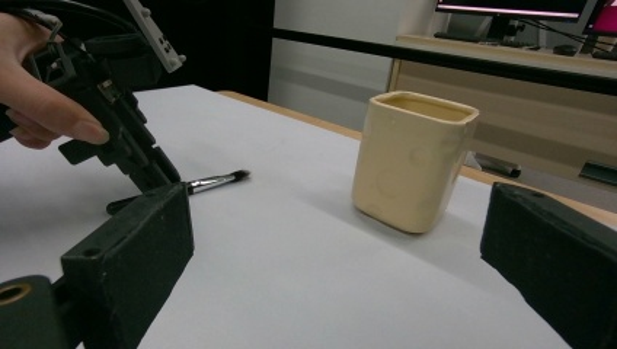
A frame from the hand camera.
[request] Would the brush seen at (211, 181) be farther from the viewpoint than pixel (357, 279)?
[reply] yes
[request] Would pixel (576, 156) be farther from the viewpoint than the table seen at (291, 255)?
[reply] yes
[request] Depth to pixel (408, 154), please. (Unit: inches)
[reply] about 9.9 in
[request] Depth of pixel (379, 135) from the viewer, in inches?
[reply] about 10.4 in
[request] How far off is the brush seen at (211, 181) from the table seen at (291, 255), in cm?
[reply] about 12.8 cm
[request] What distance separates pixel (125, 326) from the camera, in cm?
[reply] about 6.1 cm
